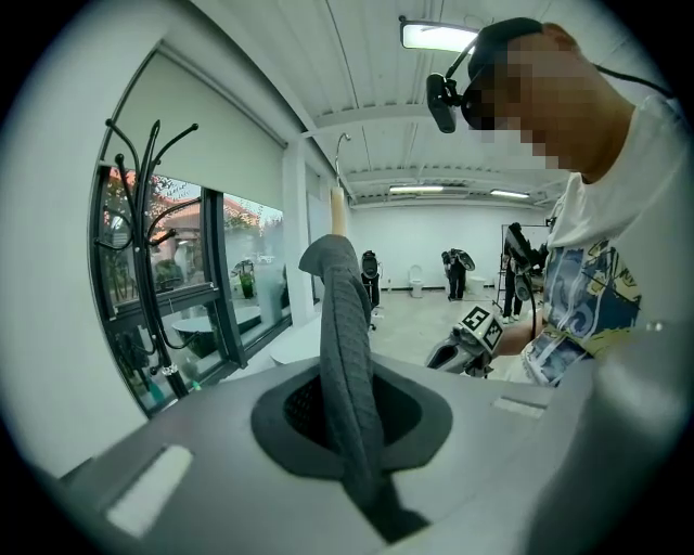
Say the depth of the spot at pixel (396, 267). Answer in m.
=> 4.26 meters
Work out which of the spot at pixel (207, 189) and the spot at pixel (477, 285) is closer to the camera.
=> the spot at pixel (207, 189)
The spot at pixel (243, 191) and the spot at pixel (241, 328): which is further from the camera?
=> the spot at pixel (241, 328)
How far back from the lens is the spot at pixel (438, 226) (m)?
=> 3.88 meters
How far is the spot at pixel (235, 267) from me, looking through this camera (m)?
=> 1.17 meters
How far is it from the spot at pixel (243, 191) over to the spot at pixel (477, 285) (m)?
=> 4.82 meters
